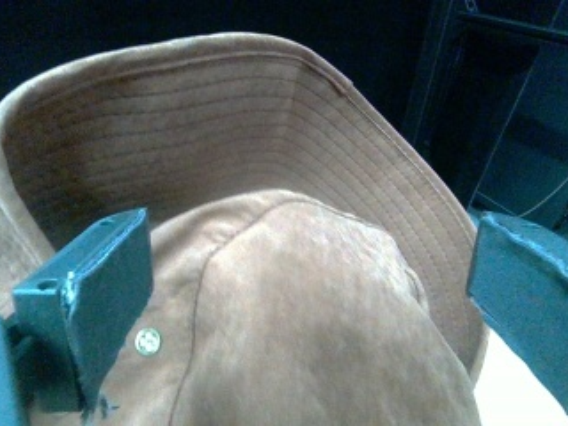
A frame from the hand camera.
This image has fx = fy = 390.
In this photo, of the surface at (x=45, y=331) and the surface at (x=535, y=34), the one closer to the camera is the surface at (x=45, y=331).
Measured from the camera, the farther of the surface at (x=551, y=119) and the surface at (x=529, y=384) is the surface at (x=551, y=119).
The surface at (x=517, y=103) appears at a camera distance of 1.28 m.
The range from the camera to the surface at (x=414, y=55) is 1.29 m.
The real-world distance between the surface at (x=45, y=331) and the surface at (x=535, y=34) is approximately 1.27 m.
The surface at (x=567, y=181) sits 1.27 m from the camera.
The surface at (x=517, y=103) and the surface at (x=414, y=55) are 0.37 m apart.
